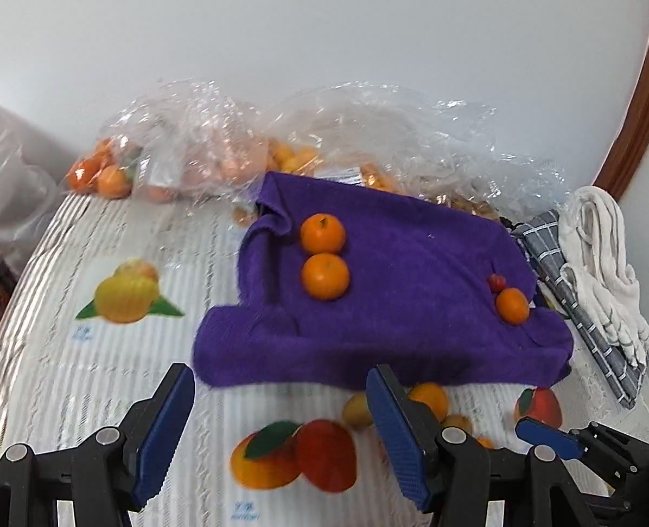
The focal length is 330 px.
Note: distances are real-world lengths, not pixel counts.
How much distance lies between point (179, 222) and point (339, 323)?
0.181m

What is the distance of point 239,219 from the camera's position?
0.329m

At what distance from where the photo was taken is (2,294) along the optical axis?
262 millimetres

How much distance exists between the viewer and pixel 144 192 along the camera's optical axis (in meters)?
0.298

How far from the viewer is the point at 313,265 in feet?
0.877

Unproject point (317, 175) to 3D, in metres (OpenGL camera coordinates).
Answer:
(-0.007, 0.100, -0.372)

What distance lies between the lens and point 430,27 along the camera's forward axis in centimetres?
34.7

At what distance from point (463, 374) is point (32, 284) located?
0.377 metres

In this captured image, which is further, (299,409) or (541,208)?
(541,208)

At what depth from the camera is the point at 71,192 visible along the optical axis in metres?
0.289

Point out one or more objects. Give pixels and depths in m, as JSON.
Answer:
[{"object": "purple towel", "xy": [394, 299], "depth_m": 0.301}, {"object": "plastic bags", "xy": [340, 136], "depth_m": 0.374}]

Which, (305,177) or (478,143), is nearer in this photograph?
(305,177)

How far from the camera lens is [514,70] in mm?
392

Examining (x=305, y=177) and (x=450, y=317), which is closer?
(x=450, y=317)

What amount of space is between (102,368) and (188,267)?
0.377 feet

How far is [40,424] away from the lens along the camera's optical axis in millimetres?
138

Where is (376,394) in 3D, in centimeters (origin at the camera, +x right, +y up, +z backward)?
(1.7, -4.0, -9.7)

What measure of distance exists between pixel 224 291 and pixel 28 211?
0.334 m
